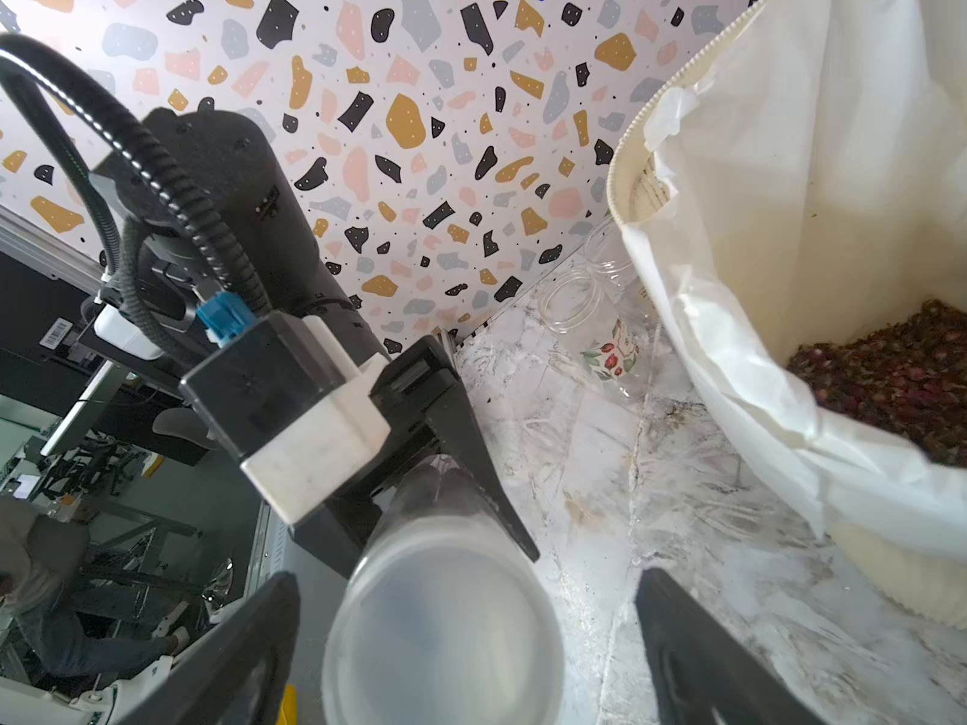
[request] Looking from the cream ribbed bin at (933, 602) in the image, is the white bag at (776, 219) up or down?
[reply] up
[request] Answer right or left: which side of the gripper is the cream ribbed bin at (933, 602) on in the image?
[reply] right
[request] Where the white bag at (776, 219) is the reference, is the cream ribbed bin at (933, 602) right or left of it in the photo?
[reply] right
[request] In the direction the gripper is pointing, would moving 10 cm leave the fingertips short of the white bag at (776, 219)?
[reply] yes
